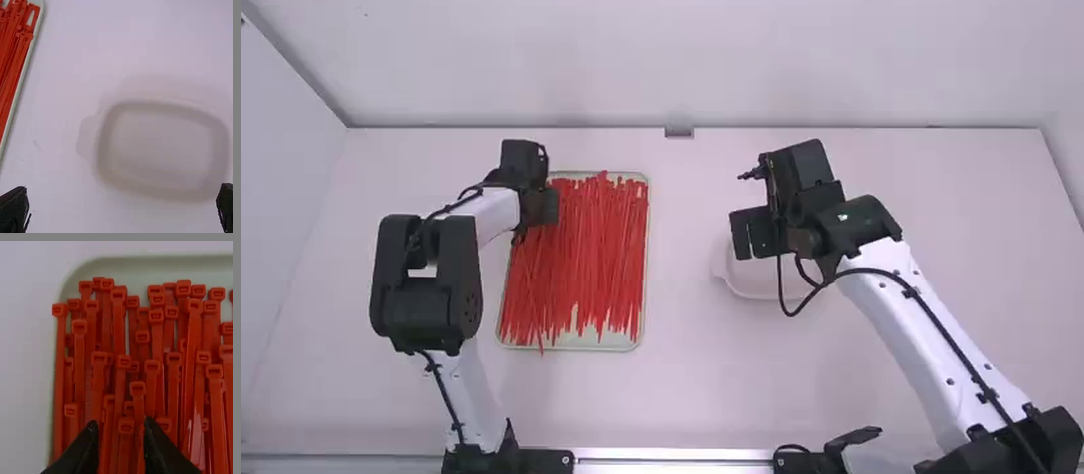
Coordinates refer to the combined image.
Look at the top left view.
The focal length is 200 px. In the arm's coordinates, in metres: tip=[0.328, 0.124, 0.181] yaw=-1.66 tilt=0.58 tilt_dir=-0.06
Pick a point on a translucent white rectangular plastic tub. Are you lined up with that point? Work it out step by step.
Translucent white rectangular plastic tub: at (162, 146)
Spot straight below the gripper: (127, 163)
Offset right in the picture ≈ 0.056 m
Offset up in the picture ≈ 0.025 m
Picture right, in the arm's axes = (cos(yaw), sin(yaw)) = (cos(-1.66), sin(-1.66)) = (-0.089, -0.996)
Picture up, in the arm's axes = (-sin(yaw), cos(yaw)) = (0.996, -0.089)
Move = offset right * picture right + offset up * picture up = 0.056 * (-0.089, -0.996) + 0.025 * (0.996, -0.089) = (0.020, -0.058) m
Goal = tip + move = (0.328, 0.124) + (0.020, -0.058) = (0.348, 0.066) m
Distance to move = sqrt(0.020^2 + (-0.058)^2) = 0.061 m
Lined up (within 0.02 m)? 0.061 >= 0.02, so no
